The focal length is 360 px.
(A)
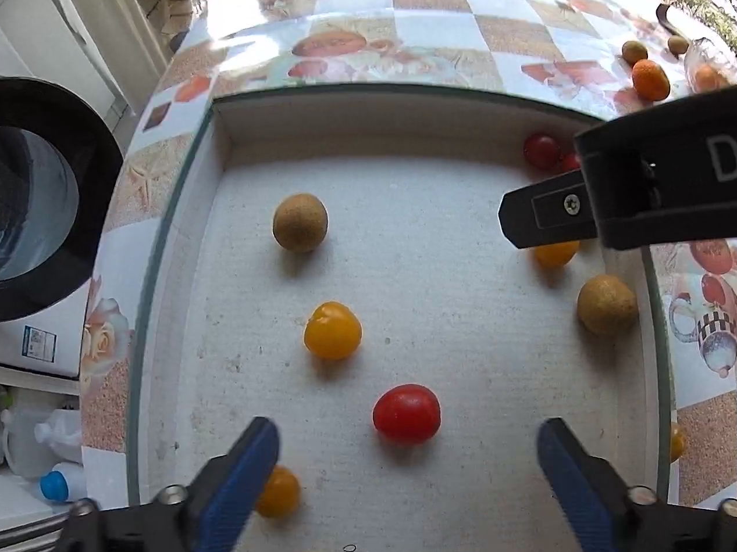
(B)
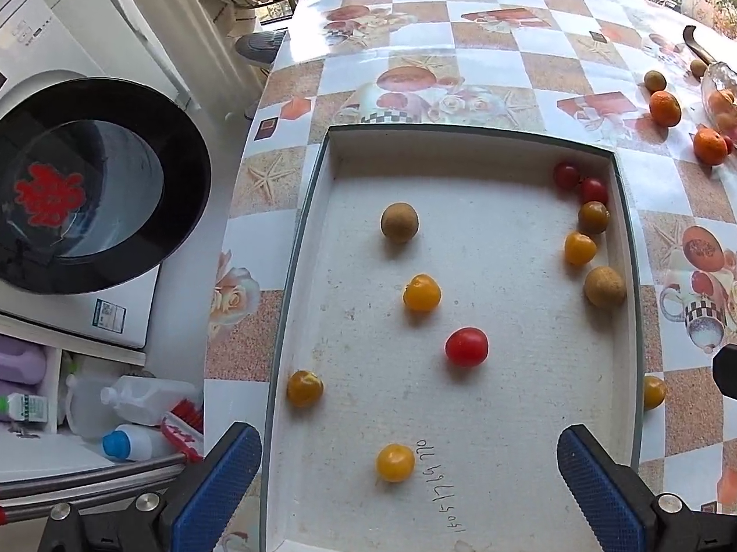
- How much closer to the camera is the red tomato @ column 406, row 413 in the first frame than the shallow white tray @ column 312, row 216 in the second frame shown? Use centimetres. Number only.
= 9.9
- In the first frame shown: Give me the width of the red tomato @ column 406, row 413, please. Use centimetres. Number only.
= 2.5
